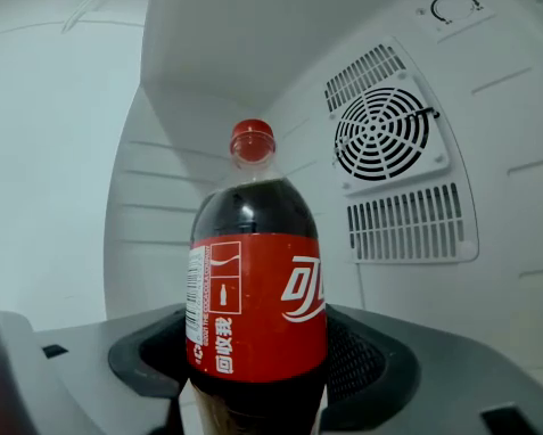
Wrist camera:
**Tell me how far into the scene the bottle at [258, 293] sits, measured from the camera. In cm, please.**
6.0 cm

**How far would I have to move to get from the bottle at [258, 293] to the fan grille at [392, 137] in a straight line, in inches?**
5.3 in

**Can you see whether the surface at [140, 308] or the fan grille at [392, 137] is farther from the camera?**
The surface at [140, 308]

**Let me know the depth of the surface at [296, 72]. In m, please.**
0.191 m

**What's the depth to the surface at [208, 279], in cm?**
6.5 cm

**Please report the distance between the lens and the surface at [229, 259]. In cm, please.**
6.5 cm

